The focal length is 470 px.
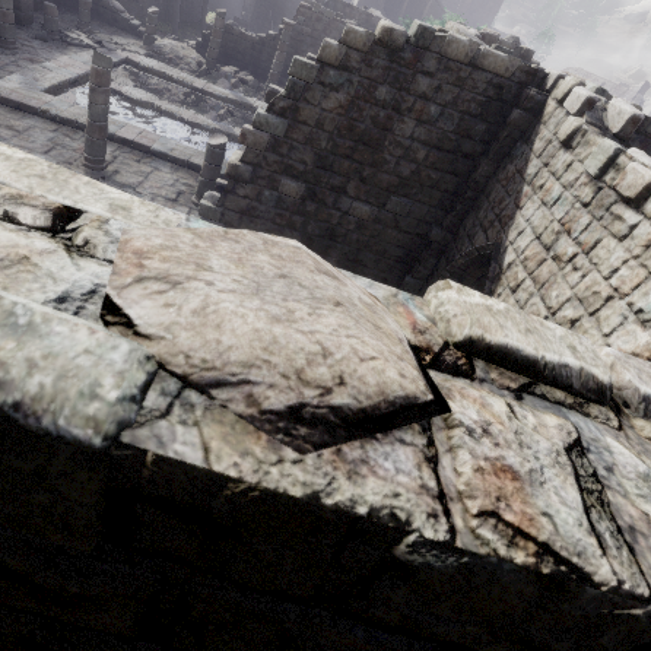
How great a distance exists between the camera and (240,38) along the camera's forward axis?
25.3m

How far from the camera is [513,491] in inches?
35.2

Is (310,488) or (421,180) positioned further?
(421,180)

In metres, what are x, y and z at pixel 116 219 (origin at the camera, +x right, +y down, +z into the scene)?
(-0.49, -0.25, 1.06)

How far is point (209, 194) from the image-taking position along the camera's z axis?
35.8 feet

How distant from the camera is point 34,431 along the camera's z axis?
2.08 ft

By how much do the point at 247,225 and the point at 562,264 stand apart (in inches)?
278

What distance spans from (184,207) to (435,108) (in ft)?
26.4

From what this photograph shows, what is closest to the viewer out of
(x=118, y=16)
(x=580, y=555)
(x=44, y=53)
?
(x=580, y=555)

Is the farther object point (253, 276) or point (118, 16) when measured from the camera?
point (118, 16)

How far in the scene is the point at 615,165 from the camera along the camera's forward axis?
20.7ft

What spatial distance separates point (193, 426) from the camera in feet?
2.39

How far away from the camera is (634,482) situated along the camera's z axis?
3.44ft

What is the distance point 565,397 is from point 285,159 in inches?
387

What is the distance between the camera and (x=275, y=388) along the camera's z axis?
2.61ft

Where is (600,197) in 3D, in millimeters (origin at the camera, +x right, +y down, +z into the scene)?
(3717, -1752, 6414)

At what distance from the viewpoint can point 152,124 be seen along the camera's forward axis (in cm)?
1790

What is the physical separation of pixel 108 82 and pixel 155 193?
3240 mm

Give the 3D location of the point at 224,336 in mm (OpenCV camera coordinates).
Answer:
(-177, 17, 806)

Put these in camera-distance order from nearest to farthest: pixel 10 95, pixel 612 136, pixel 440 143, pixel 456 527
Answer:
pixel 456 527 → pixel 612 136 → pixel 440 143 → pixel 10 95

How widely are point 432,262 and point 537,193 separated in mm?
3514

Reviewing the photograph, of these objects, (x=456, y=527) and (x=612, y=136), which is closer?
(x=456, y=527)

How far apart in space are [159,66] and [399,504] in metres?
26.1
